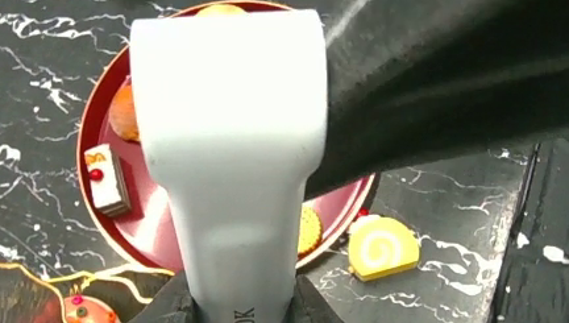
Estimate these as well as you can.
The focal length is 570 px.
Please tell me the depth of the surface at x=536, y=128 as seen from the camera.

About 9.8 centimetres.

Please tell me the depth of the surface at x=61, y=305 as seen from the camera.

About 28.1 centimetres.

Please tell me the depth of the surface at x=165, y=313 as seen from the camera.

About 10.8 centimetres.

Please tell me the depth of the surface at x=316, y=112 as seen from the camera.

About 7.4 centimetres.

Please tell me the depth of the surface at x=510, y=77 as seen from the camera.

About 8.0 centimetres.

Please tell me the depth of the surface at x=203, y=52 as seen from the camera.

About 7.3 centimetres.

